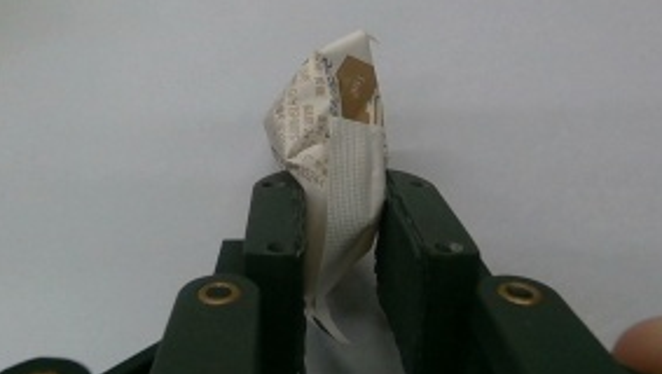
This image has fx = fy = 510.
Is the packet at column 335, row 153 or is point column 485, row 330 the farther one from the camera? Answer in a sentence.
Comparing point column 485, row 330 and the packet at column 335, row 153, the more distant object is the packet at column 335, row 153.

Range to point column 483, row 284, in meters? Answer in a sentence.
From the lens, point column 483, row 284 is about 0.074 m away.

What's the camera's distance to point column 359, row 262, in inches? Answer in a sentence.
In this image, the depth of point column 359, row 262 is roughly 4.0 in.

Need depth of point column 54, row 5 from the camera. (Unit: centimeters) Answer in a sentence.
The camera is separated from point column 54, row 5 by 18.0 cm.

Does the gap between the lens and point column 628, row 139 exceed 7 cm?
Yes.

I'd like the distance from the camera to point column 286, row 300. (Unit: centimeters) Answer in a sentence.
Seen from the camera, point column 286, row 300 lies at a depth of 7.4 cm.

